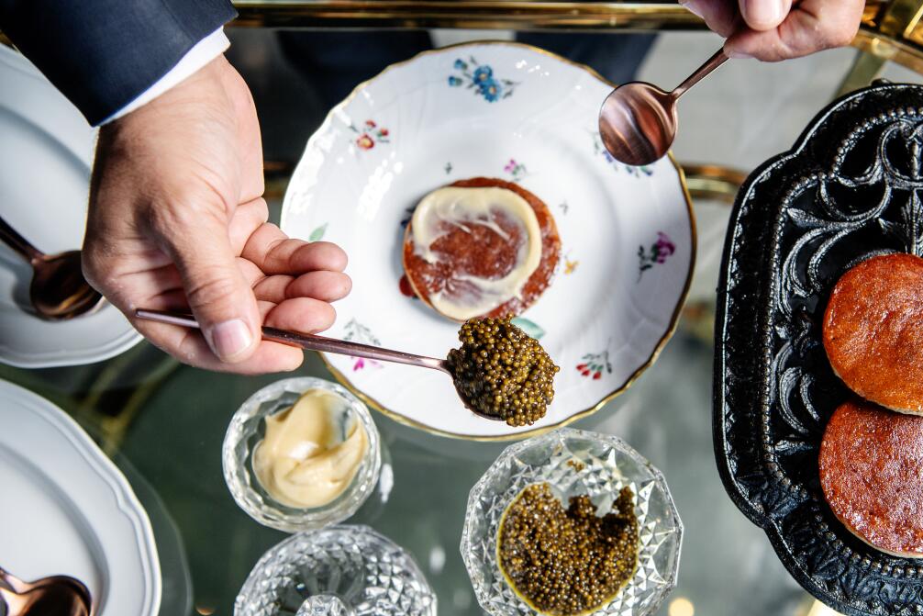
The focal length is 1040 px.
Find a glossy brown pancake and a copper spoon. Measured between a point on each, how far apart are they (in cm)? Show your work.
Glossy brown pancake: pixel (913, 476), depth ≈ 44.9 cm
Copper spoon: pixel (319, 345), depth ≈ 44.7 cm
Difference across the image ≈ 26.2 cm
Depth difference = 44.9 − 44.7 = 0.2 cm
Total distance = √(difference across the image² + depth difference²) = √(26.2² + 0.2²) = 26.2 cm
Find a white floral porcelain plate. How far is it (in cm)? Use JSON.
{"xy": [529, 152], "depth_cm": 54.4}
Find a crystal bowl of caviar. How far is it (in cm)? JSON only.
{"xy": [572, 541], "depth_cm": 49.1}
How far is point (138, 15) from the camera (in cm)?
42.7
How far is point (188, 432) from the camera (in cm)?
54.0
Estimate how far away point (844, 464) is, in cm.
44.5
